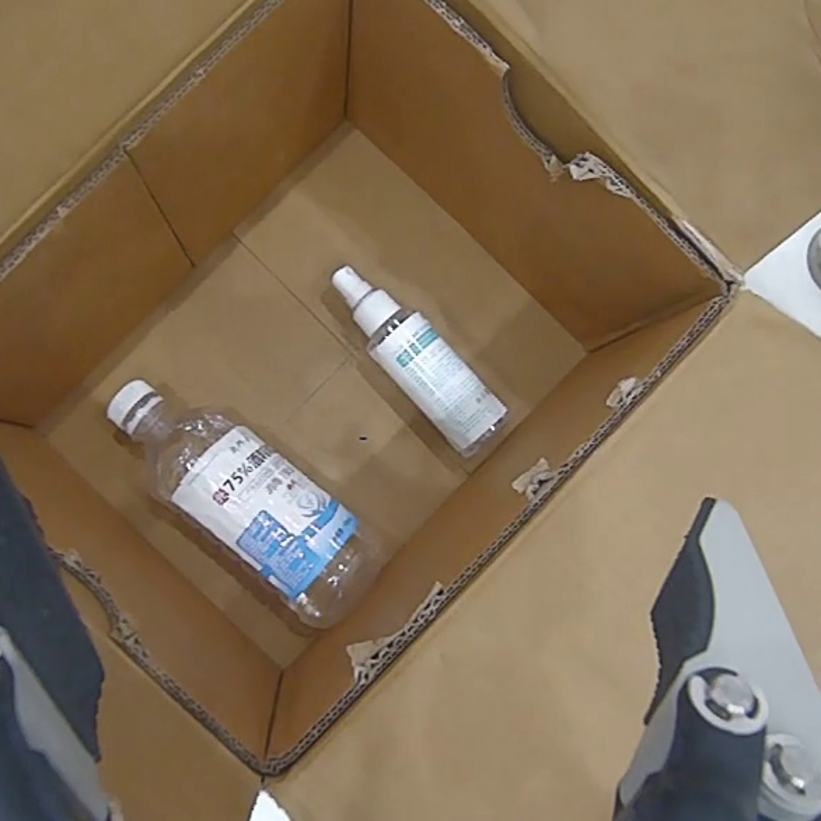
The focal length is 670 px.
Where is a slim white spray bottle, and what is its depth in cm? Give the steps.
Pixel: (422, 367)
Edge pixels: (336, 271), (491, 439)
Size in pixels = √((491 - 336)² + (439 - 271)²) = 229 px
Physical size ≈ 14.0 cm
Depth = focal length × physical size / size in pixels = 670 × 14.0 / 229 = 41.0 cm
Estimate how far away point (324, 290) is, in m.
0.437
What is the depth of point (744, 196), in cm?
27.9
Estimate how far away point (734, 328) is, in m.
0.286
